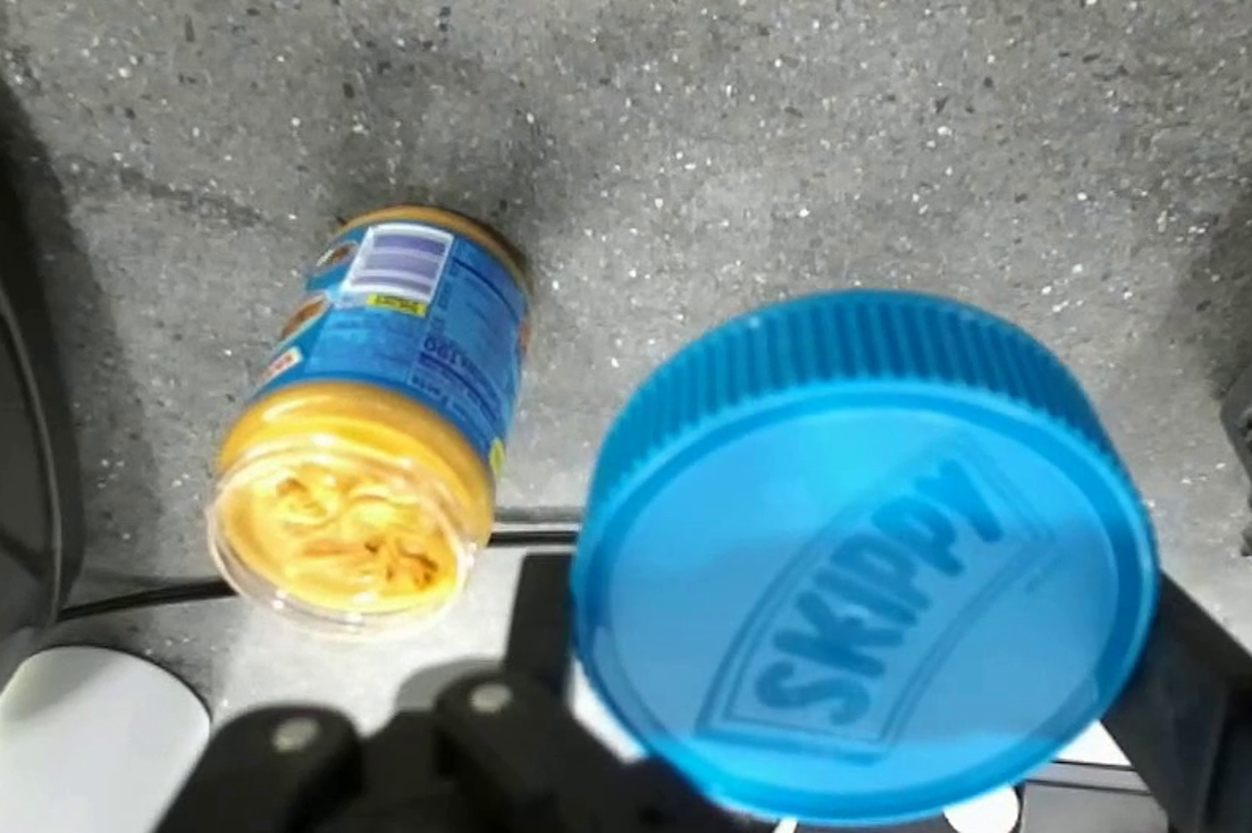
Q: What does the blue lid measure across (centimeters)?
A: 7.0 centimeters
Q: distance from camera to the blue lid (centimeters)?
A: 14.2 centimeters
